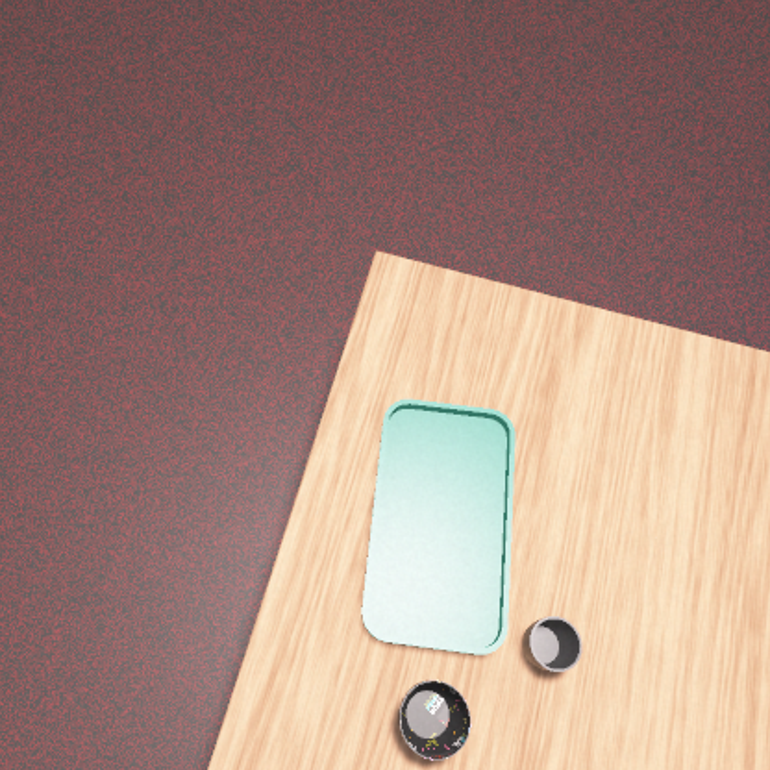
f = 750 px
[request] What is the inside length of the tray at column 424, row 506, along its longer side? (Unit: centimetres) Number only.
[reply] 30.2
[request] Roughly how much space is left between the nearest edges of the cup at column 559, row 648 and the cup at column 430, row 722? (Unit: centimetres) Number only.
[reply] 9.6
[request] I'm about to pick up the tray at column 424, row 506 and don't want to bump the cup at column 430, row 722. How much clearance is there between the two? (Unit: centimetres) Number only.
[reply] 3.9
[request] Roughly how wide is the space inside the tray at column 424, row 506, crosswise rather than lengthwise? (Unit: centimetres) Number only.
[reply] 16.7
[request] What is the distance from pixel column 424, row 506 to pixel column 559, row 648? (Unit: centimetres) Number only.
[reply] 24.0
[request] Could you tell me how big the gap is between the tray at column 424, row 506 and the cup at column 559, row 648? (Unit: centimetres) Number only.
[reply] 2.0
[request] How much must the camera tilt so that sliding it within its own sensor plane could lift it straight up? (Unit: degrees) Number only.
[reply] 70
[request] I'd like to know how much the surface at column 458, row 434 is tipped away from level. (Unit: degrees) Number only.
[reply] 0
